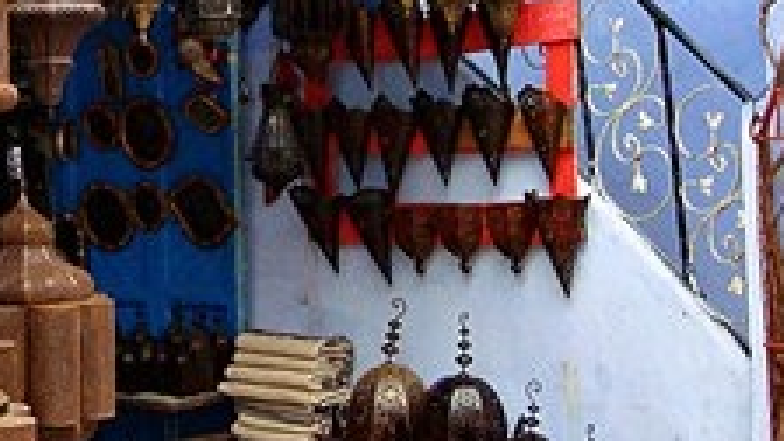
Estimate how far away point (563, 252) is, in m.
7.504
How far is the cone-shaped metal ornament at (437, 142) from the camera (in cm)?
794.9
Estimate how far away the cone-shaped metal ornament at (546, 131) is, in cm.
751.2
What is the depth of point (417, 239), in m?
8.086
